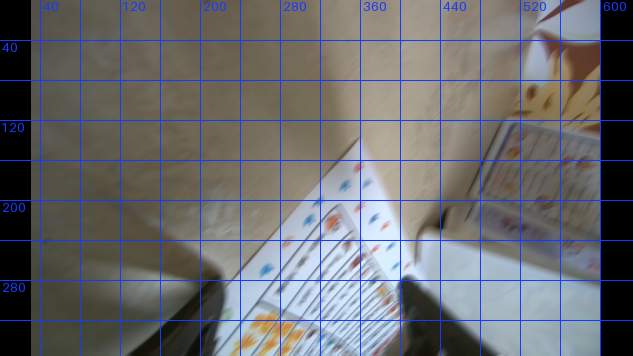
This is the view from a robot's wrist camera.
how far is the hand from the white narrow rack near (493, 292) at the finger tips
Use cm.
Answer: 28.0 cm
